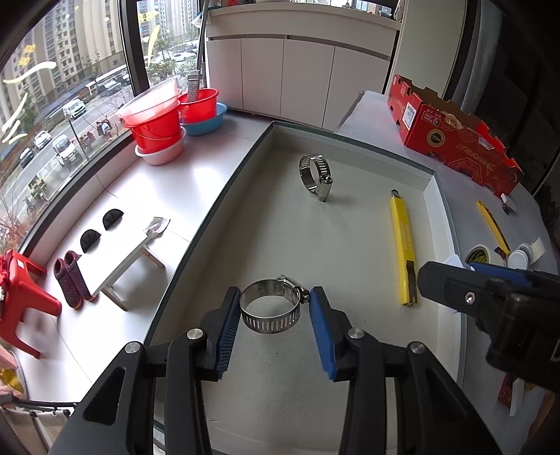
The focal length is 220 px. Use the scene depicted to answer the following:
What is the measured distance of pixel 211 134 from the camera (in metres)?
1.241

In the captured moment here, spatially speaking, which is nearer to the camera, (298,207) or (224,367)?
(224,367)

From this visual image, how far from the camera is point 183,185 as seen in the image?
98.0 centimetres

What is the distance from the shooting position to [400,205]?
18.9 cm

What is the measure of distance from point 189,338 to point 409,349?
3.41 inches

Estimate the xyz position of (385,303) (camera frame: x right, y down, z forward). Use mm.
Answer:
(85, 50, 145)

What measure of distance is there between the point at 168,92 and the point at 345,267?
1.149 meters

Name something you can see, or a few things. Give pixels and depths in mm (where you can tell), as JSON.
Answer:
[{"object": "tape roll", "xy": [478, 254]}, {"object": "pale tray", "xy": [280, 228], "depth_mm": 178}, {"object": "big window", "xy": [67, 105]}, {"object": "red stool", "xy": [21, 301]}, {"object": "desk", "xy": [446, 182], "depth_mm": 250}, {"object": "yellow strip", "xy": [492, 224]}]

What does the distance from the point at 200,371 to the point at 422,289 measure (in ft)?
0.355

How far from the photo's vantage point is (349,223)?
18.4cm

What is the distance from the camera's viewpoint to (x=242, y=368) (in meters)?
0.119

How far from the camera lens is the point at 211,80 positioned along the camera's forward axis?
1.201 m

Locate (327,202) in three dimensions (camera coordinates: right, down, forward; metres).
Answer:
(0.050, -0.034, 0.197)

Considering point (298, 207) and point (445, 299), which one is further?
point (298, 207)

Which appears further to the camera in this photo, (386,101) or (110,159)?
(110,159)

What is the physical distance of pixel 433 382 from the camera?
47 mm

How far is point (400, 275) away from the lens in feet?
0.505

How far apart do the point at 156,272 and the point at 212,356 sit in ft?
2.574
